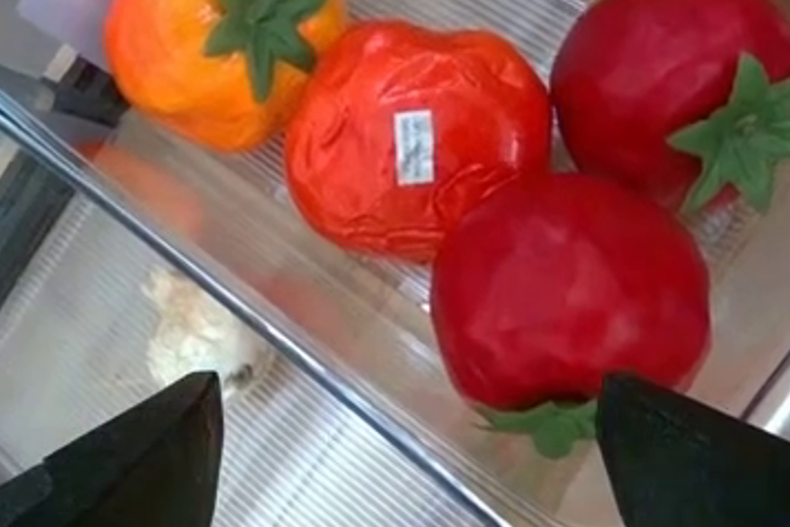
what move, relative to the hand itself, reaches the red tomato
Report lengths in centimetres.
0.9 right, 2.6 up and 10.3 forward
